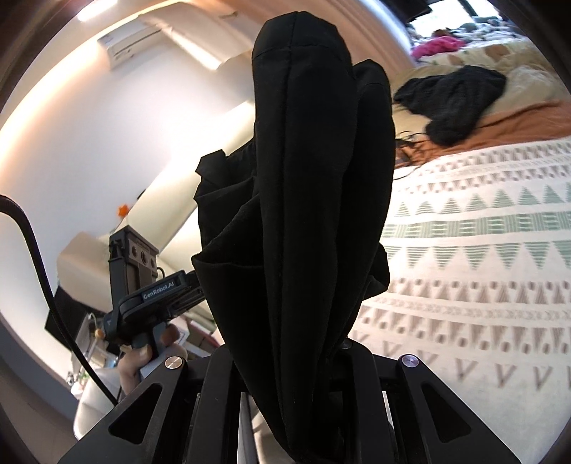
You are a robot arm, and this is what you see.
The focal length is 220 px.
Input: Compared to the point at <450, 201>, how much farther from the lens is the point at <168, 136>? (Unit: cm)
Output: About 53.6 cm.
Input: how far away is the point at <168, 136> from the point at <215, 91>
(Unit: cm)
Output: About 42.5 cm.
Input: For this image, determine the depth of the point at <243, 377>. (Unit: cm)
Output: About 6.6 cm.
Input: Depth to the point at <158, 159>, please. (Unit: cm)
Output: About 101.3 cm.
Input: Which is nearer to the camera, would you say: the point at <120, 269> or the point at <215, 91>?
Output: The point at <120, 269>.
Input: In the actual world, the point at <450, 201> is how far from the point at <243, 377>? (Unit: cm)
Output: About 64.7 cm.
